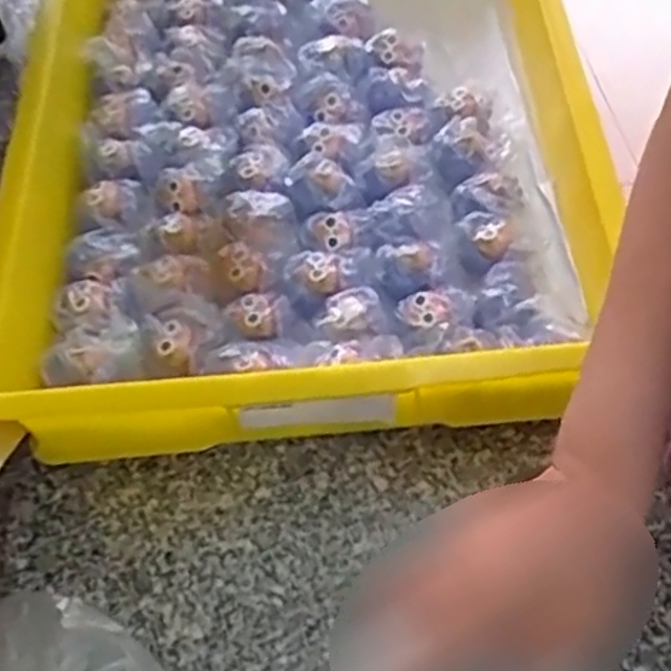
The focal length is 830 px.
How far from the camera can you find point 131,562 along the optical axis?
0.526 meters

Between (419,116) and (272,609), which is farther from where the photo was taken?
(419,116)

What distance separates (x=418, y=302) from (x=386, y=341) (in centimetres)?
3.9

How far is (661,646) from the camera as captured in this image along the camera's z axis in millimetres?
466

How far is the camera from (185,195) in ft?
2.064

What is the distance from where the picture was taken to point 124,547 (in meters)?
0.532

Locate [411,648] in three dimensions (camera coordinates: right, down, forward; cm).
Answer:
(3.6, 14.7, 38.1)

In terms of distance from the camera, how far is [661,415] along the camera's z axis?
367 mm

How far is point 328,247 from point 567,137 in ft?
0.673

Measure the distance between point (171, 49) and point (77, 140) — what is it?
12.7cm

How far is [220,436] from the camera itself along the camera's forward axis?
541 mm

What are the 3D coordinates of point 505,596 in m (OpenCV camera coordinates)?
(0.081, 0.124, 0.384)

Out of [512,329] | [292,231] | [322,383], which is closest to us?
[322,383]

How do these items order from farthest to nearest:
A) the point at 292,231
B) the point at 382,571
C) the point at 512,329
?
the point at 292,231 > the point at 512,329 > the point at 382,571

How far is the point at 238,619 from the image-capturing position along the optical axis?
0.499 m

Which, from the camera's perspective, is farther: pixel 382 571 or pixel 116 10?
pixel 116 10

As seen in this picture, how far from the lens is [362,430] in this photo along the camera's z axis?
557mm

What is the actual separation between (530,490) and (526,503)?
1.4 centimetres

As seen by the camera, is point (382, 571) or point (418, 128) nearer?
point (382, 571)

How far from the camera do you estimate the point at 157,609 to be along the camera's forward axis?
1.667ft

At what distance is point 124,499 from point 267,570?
108 millimetres

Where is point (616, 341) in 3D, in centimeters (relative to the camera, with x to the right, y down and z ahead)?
(13.2, 0.3, 37.7)

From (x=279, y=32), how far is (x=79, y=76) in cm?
17.3
